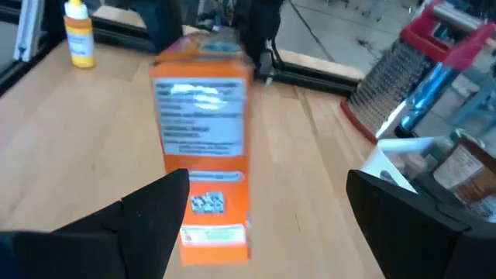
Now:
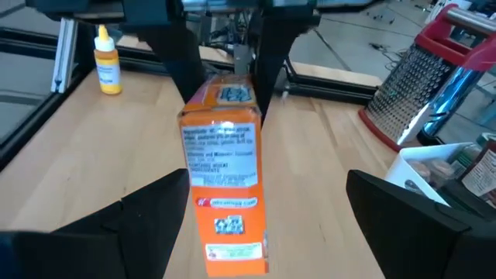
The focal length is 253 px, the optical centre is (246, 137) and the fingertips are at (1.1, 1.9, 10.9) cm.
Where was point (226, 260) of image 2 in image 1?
[204, 244]
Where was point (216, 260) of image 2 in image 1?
[193, 244]
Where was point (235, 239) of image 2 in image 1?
[215, 219]
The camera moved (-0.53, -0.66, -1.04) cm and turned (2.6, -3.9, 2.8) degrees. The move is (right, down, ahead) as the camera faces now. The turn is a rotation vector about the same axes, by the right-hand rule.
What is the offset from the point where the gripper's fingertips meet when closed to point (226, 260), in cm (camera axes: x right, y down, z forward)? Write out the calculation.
Same point in image 1: (204, 244)
Lens distortion: small
With the camera's turn undone = (204, 244) rotated by (-2.6, 3.9, -2.8) degrees = (226, 258)
Parallax in y = 258 − 260 = -2 px, too small to triangulate
Depth ≈ 15.4 cm
Right of the camera = (x − centre x) × depth / focal length = (226 − 246) × 15.4 / 253 = -1.2 cm
Down from the camera = (y − centre y) × depth / focal length = (260 − 137) × 15.4 / 253 = 7.5 cm
Offset = (right, down, depth) − fingertips = (-1.2, 7.5, 15.4) − (1.1, 1.9, 10.9) = (-2.3, 5.6, 4.5) cm
Is that point where the fingertips would close? no
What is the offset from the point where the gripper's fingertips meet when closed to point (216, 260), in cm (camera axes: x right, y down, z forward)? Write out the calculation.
Same point in image 1: (193, 244)
Lens distortion: small
With the camera's turn undone = (193, 244) rotated by (-2.6, 3.9, -2.8) degrees = (215, 259)
Parallax in x = 215 − 216 = -1 px, too small to triangulate
Depth ≈ 15.4 cm
Right of the camera = (x − centre x) × depth / focal length = (216 − 246) × 15.4 / 253 = -1.8 cm
Down from the camera = (y − centre y) × depth / focal length = (260 − 137) × 15.4 / 253 = 7.5 cm
Offset = (right, down, depth) − fingertips = (-1.8, 7.5, 15.4) − (1.1, 1.9, 10.9) = (-2.9, 5.6, 4.5) cm
Is that point where the fingertips would close? no
